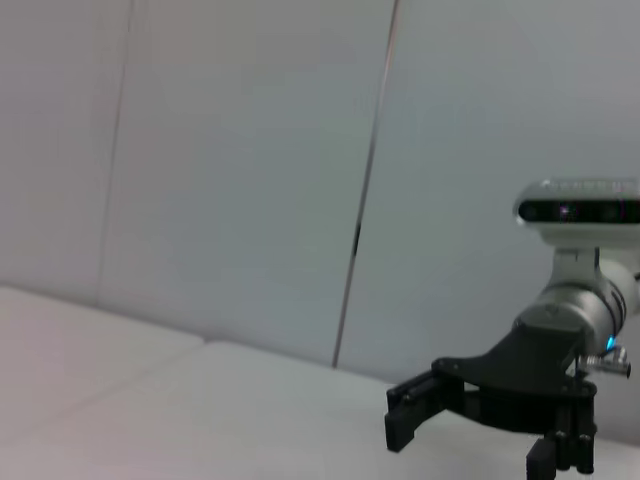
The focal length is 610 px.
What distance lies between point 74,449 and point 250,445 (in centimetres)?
14.8

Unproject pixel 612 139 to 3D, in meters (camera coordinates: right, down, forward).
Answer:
(0.330, -0.115, 0.679)

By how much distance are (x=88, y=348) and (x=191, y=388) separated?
160mm

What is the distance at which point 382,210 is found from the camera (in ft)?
2.464

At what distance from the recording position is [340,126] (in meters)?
0.755

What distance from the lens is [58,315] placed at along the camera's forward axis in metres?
0.845

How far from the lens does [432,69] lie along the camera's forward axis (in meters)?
0.723

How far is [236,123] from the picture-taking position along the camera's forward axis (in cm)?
79.0

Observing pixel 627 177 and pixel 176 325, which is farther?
pixel 176 325

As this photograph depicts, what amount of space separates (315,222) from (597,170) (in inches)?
13.02

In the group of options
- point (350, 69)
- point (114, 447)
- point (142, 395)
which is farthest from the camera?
point (350, 69)

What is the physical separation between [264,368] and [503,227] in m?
0.337

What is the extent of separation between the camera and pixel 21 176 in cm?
87.9

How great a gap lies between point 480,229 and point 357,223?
0.485 feet

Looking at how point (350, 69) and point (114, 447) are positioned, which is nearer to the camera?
point (114, 447)

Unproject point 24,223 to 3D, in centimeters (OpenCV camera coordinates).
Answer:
(-41.6, -2.8, 88.6)

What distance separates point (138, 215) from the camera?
839 mm

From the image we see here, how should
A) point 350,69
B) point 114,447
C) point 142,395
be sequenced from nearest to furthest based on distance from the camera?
1. point 114,447
2. point 142,395
3. point 350,69

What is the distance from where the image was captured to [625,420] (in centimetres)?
70.9

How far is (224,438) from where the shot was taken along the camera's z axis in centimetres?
56.0

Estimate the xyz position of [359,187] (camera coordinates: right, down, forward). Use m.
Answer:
(0.057, -0.069, 0.756)

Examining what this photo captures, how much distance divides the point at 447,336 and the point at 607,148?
0.280 meters
